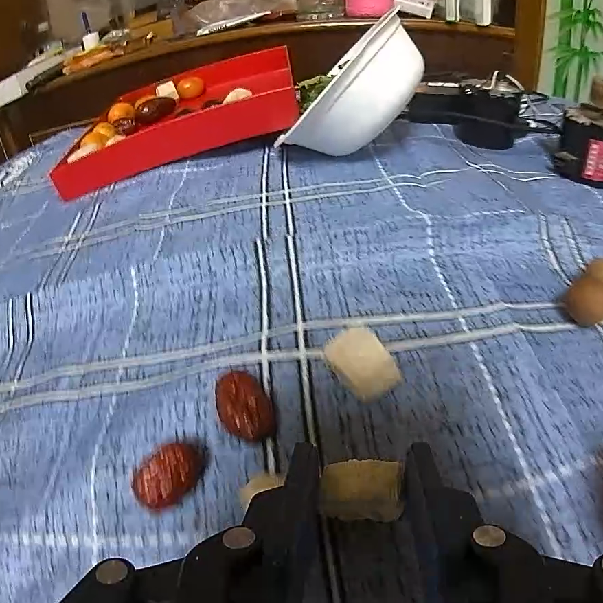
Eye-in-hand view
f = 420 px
- Is the white bowl seen at (x=378, y=74) positioned on the right or on the left of the brown nut seen at (x=245, y=408), as seen in the image?
- Right.
- Looking at the red-rimmed tray seen at (x=272, y=108), would the brown nut seen at (x=245, y=408) have to come closer to the camera or go farther from it to end up there?
- Farther.
- in the picture, is the red-rimmed tray seen at (x=272, y=108) down or up relative to the brown nut seen at (x=245, y=408)?
- Up.
- In the picture, would the red-rimmed tray seen at (x=272, y=108) be moved right or left to get to the white bowl seen at (x=378, y=74)?
- Right.
- To head to the brown nut seen at (x=245, y=408), should the white bowl seen at (x=378, y=74) move down or up in the image?
- Down.
- Tell me: is the brown nut seen at (x=245, y=408) closer to or farther from the camera than the white bowl seen at (x=378, y=74)?
- Closer.
- I'm curious, is the brown nut seen at (x=245, y=408) wider than 0.8 cm?
- Yep.
